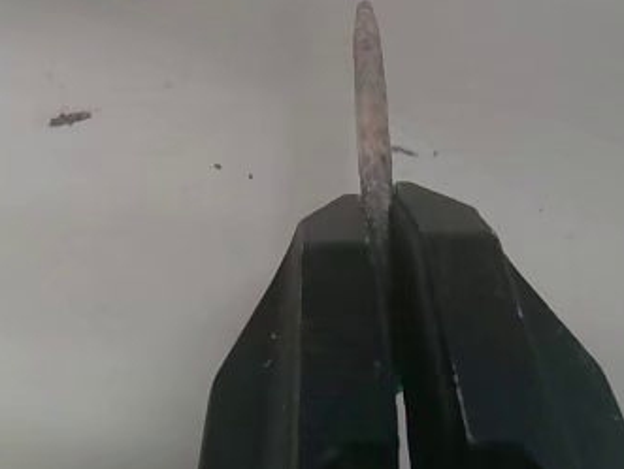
Pixel (61, 93) has a depth from the camera of 13.0 centimetres.
Pixel (293, 164) is at a depth of 12.4 centimetres.
From the viewpoint of this photo, pixel (219, 230) is 11.9 centimetres away.
Pixel (161, 72) has a depth from the camera of 13.2 centimetres.
